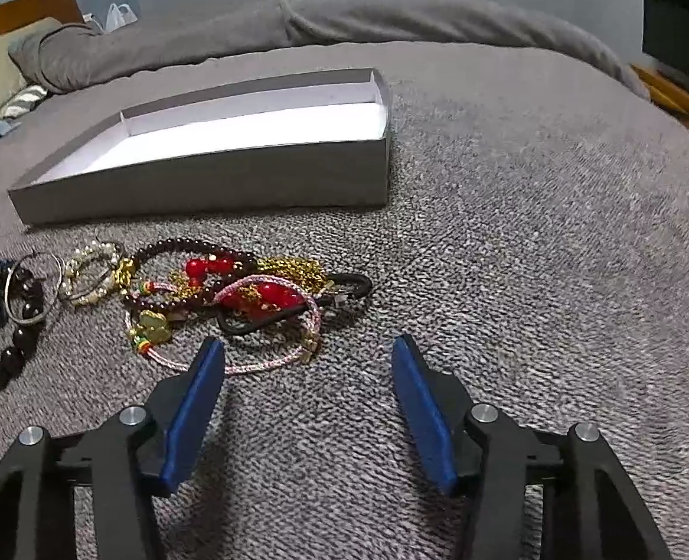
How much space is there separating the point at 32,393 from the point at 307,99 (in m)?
0.326

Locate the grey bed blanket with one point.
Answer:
(515, 235)

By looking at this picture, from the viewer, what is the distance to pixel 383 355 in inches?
5.25

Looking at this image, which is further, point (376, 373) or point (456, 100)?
point (456, 100)

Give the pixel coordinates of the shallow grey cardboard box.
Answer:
(215, 176)

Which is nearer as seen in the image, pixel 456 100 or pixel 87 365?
pixel 87 365

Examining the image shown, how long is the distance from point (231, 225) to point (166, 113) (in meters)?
0.247

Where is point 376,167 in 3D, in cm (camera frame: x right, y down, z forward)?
(1.6, -5.4, 17.0)

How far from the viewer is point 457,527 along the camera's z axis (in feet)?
0.305

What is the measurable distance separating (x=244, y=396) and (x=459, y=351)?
0.269 ft

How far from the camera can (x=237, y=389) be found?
0.131m

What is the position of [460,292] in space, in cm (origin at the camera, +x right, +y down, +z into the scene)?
(4.8, 0.6, 14.5)

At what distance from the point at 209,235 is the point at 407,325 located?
4.39 inches

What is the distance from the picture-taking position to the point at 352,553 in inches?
3.56

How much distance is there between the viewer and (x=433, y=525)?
0.094m

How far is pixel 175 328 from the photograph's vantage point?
0.487 ft

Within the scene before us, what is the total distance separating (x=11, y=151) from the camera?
1.510ft

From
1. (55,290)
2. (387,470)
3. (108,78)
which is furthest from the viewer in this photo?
(108,78)

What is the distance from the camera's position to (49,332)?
145mm
